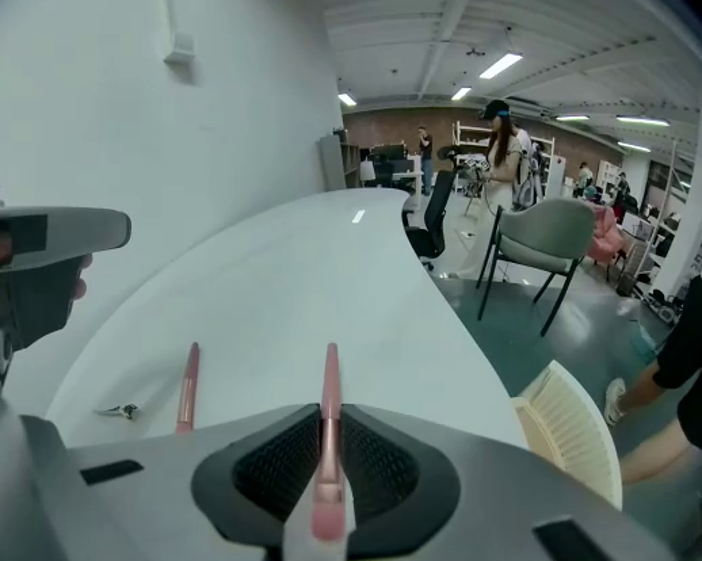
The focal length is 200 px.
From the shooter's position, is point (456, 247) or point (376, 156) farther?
point (376, 156)

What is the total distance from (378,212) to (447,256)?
2122mm

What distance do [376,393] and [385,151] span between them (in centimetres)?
412.9

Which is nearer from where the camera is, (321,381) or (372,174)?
(321,381)

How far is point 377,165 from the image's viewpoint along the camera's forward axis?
3198 mm

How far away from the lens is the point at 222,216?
1.894ft

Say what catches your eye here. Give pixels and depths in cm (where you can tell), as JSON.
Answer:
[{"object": "drawer", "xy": [573, 443]}, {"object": "pink pen", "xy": [331, 378]}, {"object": "desk", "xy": [294, 273], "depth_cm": 29.5}]

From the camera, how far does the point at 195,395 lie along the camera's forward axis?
0.136 meters

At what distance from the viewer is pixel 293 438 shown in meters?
0.069

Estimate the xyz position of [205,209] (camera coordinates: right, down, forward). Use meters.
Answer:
(-0.418, -0.219, 0.509)

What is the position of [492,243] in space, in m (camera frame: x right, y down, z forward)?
(0.847, -0.236, 1.125)

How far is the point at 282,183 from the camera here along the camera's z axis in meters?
0.908

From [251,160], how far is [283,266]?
0.632 metres

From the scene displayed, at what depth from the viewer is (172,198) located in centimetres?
40.1

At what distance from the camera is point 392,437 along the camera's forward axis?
0.062 metres

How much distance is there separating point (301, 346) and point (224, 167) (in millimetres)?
679

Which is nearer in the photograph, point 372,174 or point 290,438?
point 290,438

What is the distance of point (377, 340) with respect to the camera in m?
0.180
